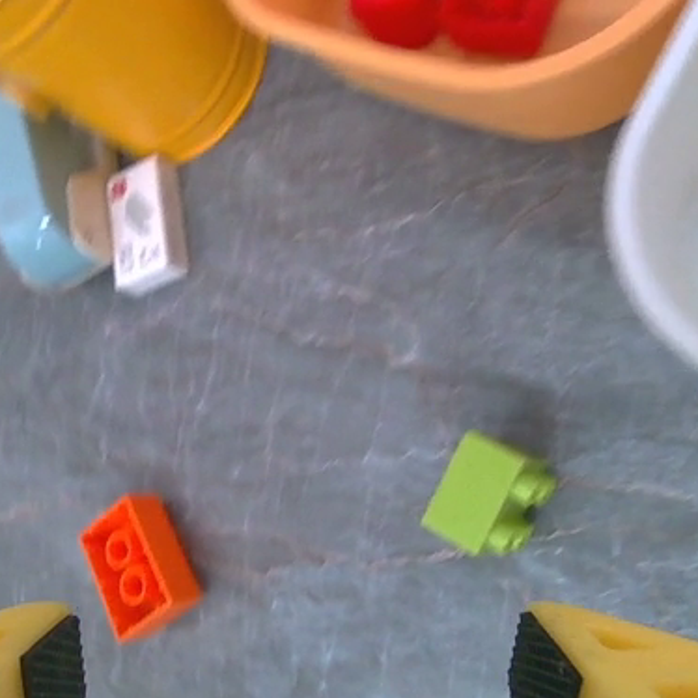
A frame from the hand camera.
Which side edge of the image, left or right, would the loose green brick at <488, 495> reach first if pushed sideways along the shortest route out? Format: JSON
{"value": "right"}
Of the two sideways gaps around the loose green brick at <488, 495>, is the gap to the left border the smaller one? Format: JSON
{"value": "no"}
